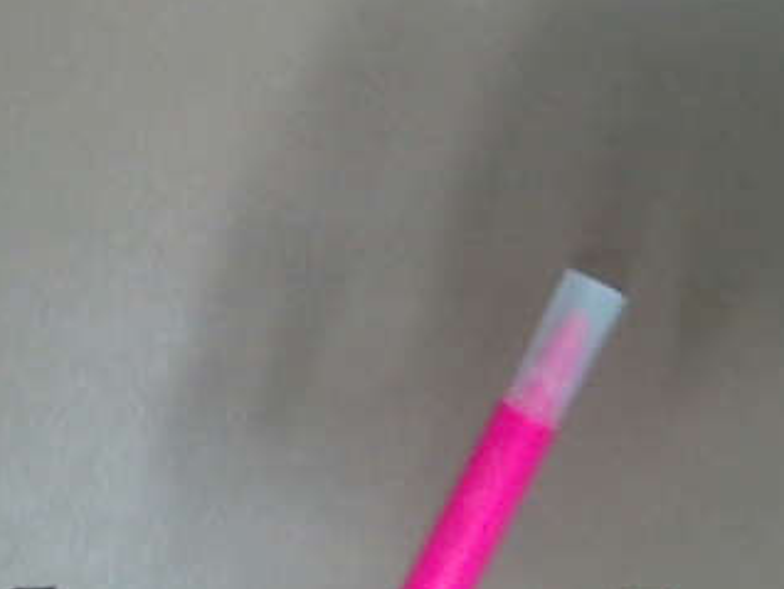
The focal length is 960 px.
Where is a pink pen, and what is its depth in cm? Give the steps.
Location: (479, 528)
Opposite edges: (440, 514), (496, 543)
Span in the image = sqrt((496 - 440)^2 + (543 - 514)^2) = 63 px
Real span: about 1.6 cm
Distance = focal length * real span / span in the image = 960 * 1.6 / 63 = 24.4 cm
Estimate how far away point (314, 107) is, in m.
0.23
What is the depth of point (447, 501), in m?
0.24
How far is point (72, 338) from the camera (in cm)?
23.4
